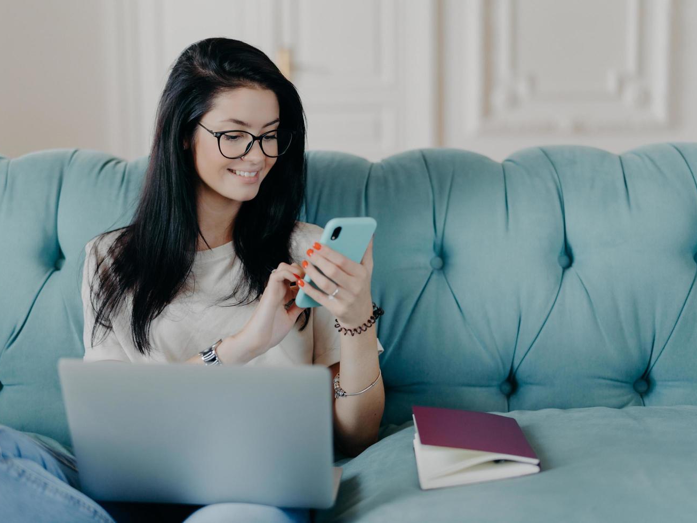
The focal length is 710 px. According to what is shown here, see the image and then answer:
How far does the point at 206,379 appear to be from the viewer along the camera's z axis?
0.78 m

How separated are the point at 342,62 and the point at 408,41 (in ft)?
0.93

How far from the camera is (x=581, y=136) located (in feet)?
9.92

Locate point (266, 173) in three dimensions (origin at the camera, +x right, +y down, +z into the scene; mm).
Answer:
(-139, -150, 1212)

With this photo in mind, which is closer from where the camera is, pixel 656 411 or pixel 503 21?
pixel 656 411

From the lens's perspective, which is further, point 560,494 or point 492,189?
point 492,189

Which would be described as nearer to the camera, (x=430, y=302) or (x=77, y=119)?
(x=430, y=302)

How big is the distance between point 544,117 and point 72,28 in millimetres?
1951

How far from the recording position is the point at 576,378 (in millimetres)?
1261

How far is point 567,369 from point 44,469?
2.82 feet

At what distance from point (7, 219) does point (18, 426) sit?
0.38 metres

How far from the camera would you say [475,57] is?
295cm

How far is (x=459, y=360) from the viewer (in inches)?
50.0

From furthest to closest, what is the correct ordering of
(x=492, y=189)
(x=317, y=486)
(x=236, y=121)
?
(x=492, y=189) → (x=236, y=121) → (x=317, y=486)

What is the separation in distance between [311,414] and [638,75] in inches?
106

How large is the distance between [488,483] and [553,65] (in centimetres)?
242

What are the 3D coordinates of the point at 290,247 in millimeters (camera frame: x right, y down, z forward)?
(-102, -25, 1252)

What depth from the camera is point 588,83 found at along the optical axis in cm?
299

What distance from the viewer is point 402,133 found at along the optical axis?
3039 millimetres

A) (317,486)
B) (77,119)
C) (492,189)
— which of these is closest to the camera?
(317,486)

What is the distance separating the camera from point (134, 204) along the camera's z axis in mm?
1292

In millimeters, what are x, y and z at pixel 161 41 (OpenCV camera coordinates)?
(-781, -917, 2955)

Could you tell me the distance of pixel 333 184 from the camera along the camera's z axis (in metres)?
1.34
